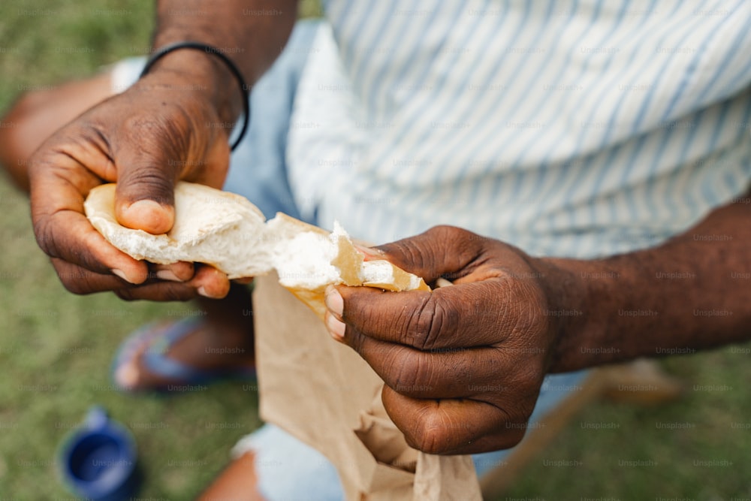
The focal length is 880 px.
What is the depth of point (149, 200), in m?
0.391
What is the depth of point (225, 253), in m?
0.408
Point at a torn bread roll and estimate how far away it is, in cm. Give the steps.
Position in the image: (248, 245)
Edge pixels: (83, 206), (426, 287)
Apparent size = √((426 - 83)² + (287 - 206)²) = 352 px
Real size ≈ 16.1 cm
Depth = focal length · real size / apparent size = 880 · 16.1 / 352 = 40.3 cm
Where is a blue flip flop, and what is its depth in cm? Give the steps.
Position in the image: (169, 366)
Edge pixels: (121, 346), (254, 379)
Apparent size = √((254 - 121)² + (379 - 346)²) = 137 px
Real size ≈ 11.0 cm
Depth = focal length · real size / apparent size = 880 · 11.0 / 137 = 70.7 cm
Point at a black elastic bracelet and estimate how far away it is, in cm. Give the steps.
Position in the image: (226, 62)
Edge pixels: (170, 43), (249, 108)
Apparent size = √((249 - 170)² + (108 - 43)²) = 102 px
Real size ≈ 5.5 cm
Depth = focal length · real size / apparent size = 880 · 5.5 / 102 = 47.5 cm
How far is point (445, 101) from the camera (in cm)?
48.4
